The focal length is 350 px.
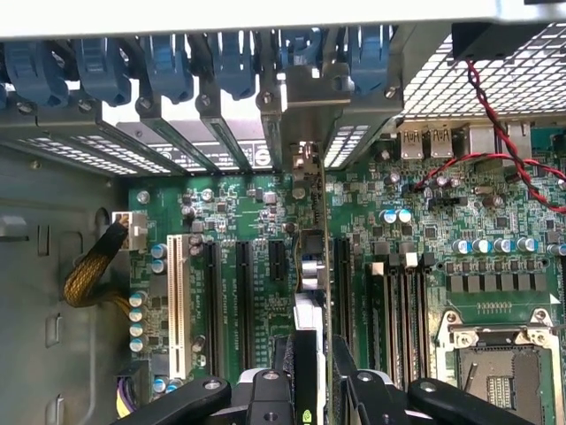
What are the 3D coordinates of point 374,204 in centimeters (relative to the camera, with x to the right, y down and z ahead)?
(5.9, -0.7, 22.3)

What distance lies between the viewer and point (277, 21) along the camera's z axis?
0.07 metres

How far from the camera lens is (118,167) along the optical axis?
0.636 feet

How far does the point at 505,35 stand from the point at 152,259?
0.683 ft

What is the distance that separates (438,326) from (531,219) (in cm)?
9.1

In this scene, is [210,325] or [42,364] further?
[210,325]

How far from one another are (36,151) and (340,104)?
12.6cm

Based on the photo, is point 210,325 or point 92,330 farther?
point 210,325

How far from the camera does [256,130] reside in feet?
0.47

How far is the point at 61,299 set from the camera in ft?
0.55

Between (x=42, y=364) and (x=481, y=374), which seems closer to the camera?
(x=42, y=364)

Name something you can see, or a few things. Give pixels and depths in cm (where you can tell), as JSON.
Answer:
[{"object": "gpu", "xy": [309, 266]}, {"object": "processor socket", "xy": [500, 371], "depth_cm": 21.4}, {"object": "blue latches", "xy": [234, 62], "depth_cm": 10.1}]

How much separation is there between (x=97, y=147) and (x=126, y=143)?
1.3cm

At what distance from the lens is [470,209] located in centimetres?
22.1

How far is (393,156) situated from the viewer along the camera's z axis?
21.5cm

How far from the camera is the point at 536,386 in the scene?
21.4cm

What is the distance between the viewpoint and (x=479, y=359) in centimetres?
21.5

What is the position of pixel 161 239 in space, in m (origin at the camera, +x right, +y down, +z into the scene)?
(-0.078, 0.015, 0.224)
